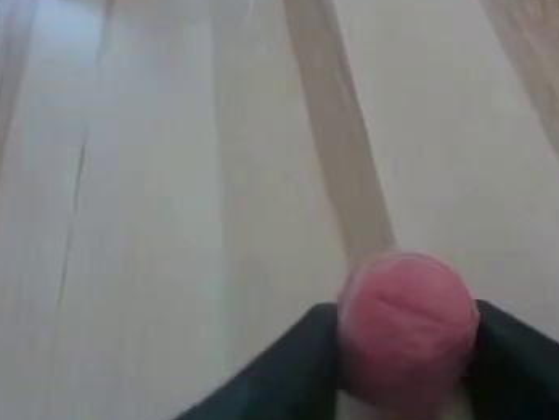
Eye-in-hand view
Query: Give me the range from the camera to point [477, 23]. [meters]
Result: Approx. 0.131 m
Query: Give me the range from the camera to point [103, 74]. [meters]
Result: Approx. 0.168 m
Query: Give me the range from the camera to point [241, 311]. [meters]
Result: Approx. 0.113 m
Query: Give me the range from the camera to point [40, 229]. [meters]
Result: Approx. 0.145 m
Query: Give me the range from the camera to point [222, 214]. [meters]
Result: Approx. 0.128 m
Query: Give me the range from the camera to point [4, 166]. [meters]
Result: Approx. 0.162 m
